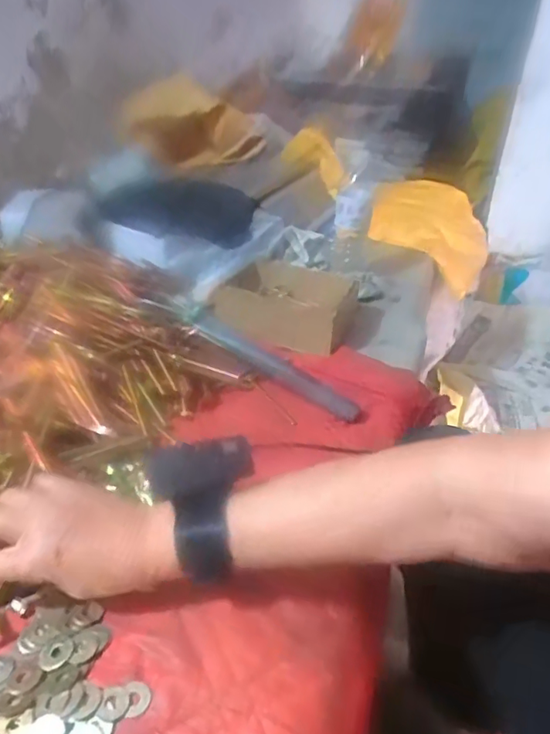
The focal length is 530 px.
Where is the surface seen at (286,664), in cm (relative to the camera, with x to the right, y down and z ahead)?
(0.8, 20.4, 36.1)

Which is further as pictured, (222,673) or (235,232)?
(235,232)

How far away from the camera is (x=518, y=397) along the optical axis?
1404 millimetres

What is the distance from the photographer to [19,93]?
3.858 feet

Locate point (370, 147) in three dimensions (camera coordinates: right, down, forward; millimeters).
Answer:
(392, -899, 2160)

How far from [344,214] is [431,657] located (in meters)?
0.66

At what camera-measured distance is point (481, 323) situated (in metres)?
1.60

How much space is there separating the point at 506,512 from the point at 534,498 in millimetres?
18

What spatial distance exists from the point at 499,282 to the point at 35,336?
1.49 m

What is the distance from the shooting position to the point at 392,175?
241.3 centimetres

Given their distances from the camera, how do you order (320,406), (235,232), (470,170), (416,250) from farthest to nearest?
(470,170) > (416,250) > (235,232) > (320,406)

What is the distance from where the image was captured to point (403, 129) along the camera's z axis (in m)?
2.03

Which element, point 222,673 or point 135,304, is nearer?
point 222,673

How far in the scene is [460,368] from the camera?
54.55 inches

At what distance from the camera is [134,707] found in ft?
1.09

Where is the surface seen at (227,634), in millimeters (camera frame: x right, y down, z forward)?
(-34, 190, 374)

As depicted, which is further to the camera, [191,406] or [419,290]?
[419,290]

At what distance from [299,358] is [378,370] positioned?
0.10 metres

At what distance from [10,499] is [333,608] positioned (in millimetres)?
250

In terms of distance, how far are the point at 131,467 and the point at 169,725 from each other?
241 millimetres

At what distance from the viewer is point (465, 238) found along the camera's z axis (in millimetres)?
1227

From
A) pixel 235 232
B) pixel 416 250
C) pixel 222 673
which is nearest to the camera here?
pixel 222 673

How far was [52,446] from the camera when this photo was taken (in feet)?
1.64
